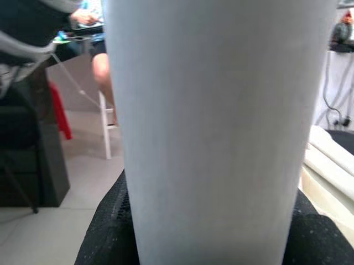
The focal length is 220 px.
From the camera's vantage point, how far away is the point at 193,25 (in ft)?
0.137

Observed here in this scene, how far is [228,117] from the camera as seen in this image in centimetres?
4.7

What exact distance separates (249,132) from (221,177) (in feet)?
0.040

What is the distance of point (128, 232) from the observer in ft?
0.202

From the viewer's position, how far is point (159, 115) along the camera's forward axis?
0.049m

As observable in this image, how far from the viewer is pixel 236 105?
46 millimetres

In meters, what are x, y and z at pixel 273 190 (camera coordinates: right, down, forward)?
(0.024, 0.015, 0.055)

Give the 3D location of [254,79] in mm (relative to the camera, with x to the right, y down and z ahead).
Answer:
(15, -10, 45)

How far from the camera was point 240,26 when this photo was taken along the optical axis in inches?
1.62

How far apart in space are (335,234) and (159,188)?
5.1cm

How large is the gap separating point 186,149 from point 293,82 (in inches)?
1.05

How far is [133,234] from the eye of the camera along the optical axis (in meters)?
0.062

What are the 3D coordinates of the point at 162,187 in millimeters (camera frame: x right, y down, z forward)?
(-4, 14, 55)

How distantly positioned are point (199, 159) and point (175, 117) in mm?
11

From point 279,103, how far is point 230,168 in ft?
0.058

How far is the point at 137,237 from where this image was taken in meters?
0.061

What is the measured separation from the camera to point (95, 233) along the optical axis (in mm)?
60
